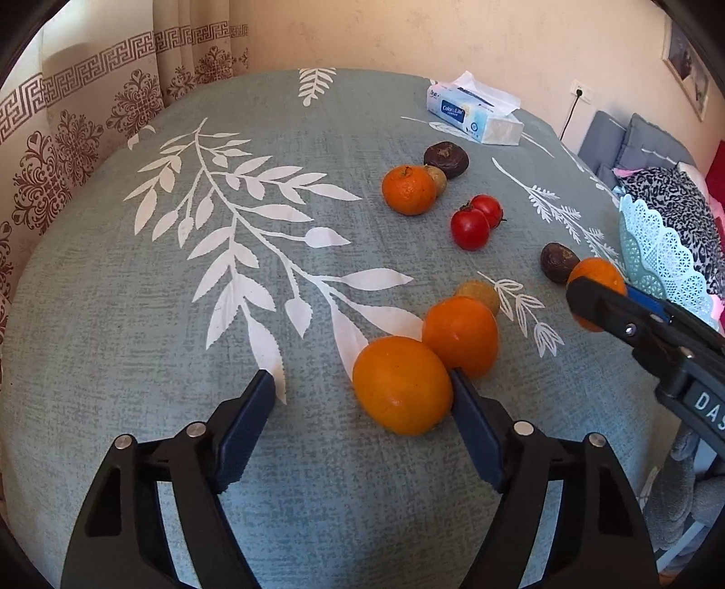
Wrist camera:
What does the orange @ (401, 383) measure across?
35 millimetres.
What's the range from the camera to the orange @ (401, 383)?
99 millimetres.
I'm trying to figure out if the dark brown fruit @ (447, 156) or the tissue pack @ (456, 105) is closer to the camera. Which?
The dark brown fruit.
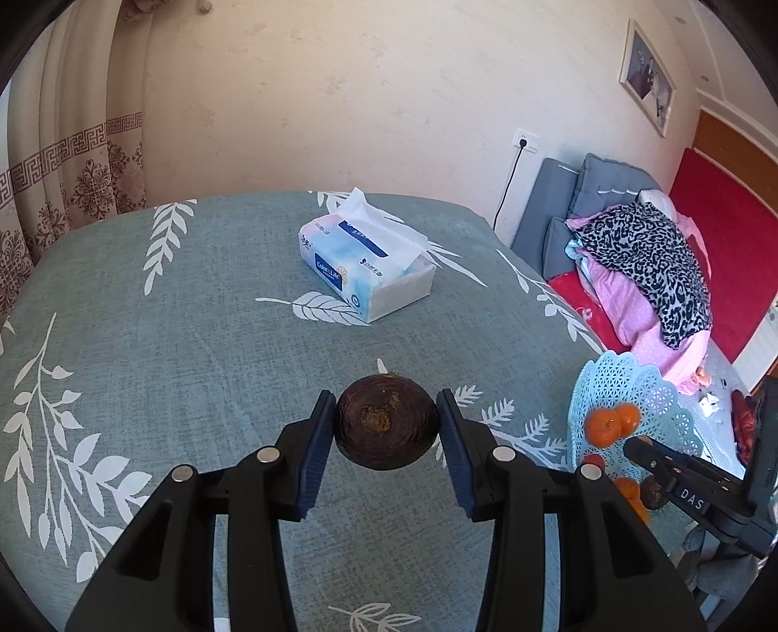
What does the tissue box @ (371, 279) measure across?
78 millimetres.
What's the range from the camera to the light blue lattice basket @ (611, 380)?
248 millimetres.
